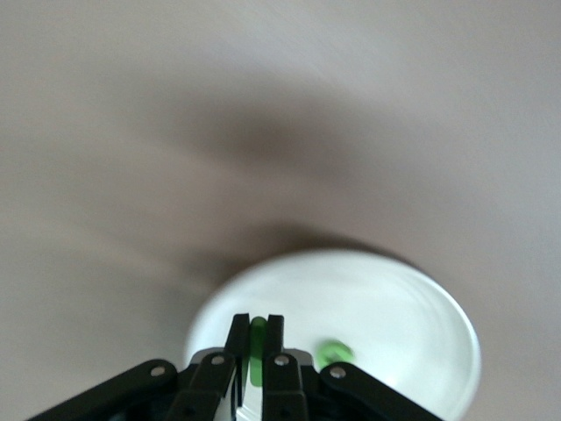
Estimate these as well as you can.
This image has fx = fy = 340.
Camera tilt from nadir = 21°
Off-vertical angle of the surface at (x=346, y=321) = 89°
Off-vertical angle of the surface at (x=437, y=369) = 61°
